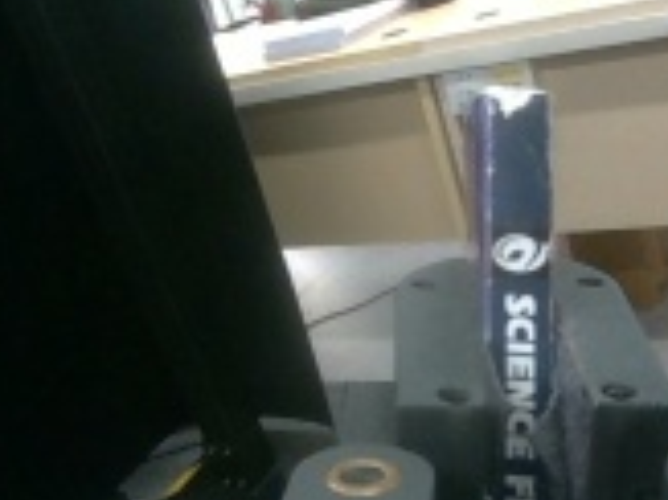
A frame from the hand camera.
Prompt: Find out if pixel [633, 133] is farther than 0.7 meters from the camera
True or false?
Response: True

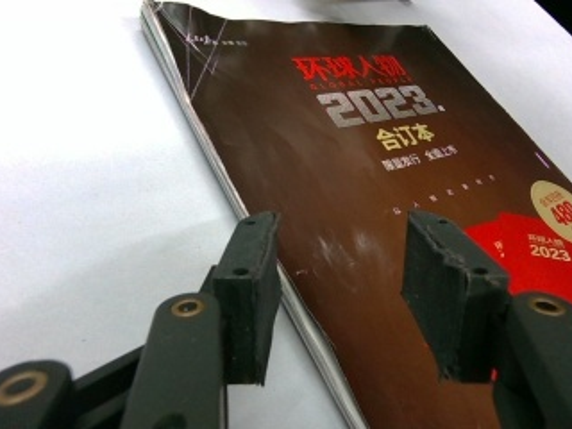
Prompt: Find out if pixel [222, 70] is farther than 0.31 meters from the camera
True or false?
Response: False

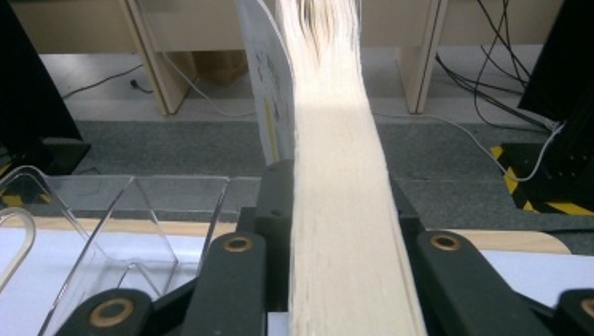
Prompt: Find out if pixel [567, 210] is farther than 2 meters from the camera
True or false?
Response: False

